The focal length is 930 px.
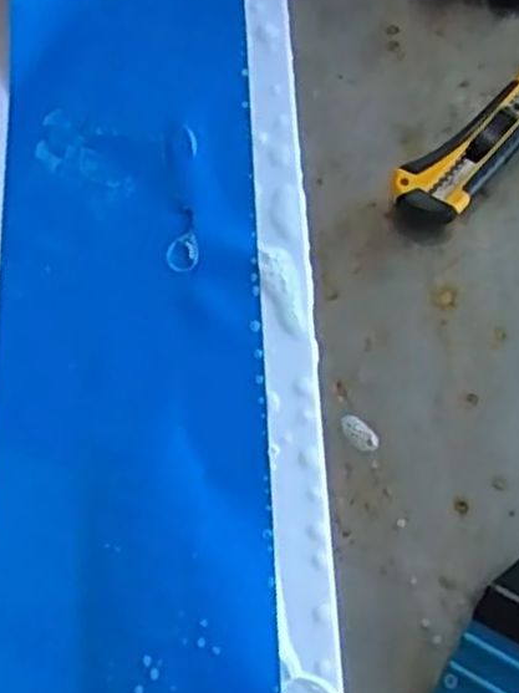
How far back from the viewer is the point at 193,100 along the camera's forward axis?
0.56 m

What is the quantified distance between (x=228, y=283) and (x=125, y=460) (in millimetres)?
112

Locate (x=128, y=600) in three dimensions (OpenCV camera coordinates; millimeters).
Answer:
(-62, 122, 478)

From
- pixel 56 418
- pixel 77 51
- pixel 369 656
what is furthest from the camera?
pixel 77 51

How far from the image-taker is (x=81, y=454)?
507 millimetres

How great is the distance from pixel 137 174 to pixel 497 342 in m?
0.23

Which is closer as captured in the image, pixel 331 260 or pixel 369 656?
pixel 369 656

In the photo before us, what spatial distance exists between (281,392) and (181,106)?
0.618ft

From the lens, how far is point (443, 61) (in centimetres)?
57.0

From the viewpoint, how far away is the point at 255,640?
1.528 feet

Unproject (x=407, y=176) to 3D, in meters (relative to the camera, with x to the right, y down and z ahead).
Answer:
(0.084, -0.097, 0.521)

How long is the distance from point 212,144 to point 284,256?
0.279 feet

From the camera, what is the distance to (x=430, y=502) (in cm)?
48.7

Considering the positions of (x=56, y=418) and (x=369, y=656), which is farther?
(x=56, y=418)

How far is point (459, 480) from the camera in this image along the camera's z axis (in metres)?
0.49

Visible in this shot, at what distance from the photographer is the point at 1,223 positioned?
55.9 centimetres

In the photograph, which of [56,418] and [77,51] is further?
[77,51]

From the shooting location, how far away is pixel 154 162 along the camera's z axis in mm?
561

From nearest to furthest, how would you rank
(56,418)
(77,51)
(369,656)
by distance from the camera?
(369,656)
(56,418)
(77,51)

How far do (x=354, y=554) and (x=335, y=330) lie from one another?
0.394ft

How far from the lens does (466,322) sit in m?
0.52

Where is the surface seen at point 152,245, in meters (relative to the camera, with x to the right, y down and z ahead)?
(-0.060, -0.058, 0.541)

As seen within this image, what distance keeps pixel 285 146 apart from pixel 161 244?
9.5 centimetres
